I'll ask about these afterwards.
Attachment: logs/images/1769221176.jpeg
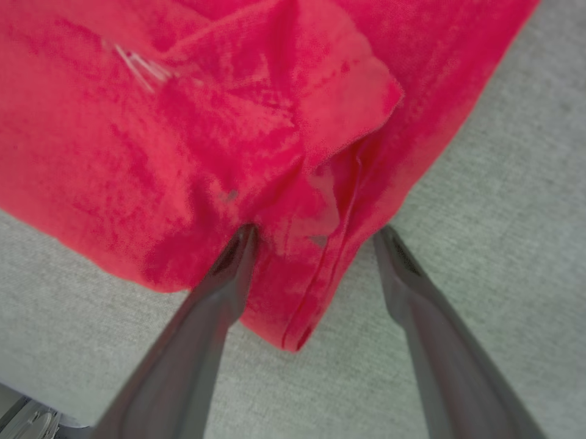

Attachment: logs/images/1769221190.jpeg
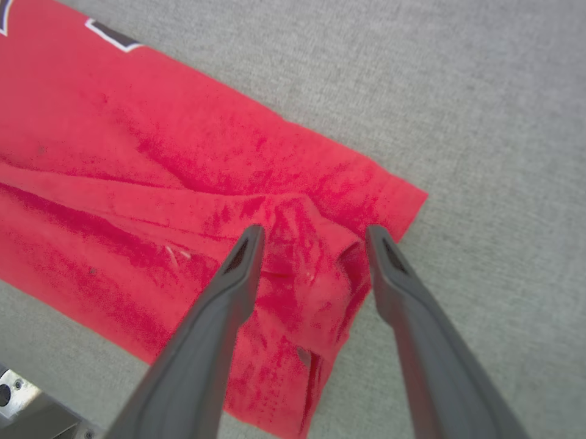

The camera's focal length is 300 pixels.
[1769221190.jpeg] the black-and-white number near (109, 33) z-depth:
15.2cm
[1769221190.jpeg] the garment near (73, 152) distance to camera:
14.9cm
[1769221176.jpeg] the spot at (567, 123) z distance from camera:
8.0cm
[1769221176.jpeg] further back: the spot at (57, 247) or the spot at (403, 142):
the spot at (57, 247)
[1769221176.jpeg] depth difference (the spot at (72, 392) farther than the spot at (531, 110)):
6.2cm
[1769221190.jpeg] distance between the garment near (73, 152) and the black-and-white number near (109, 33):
6.3cm
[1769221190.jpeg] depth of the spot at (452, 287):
12.6cm
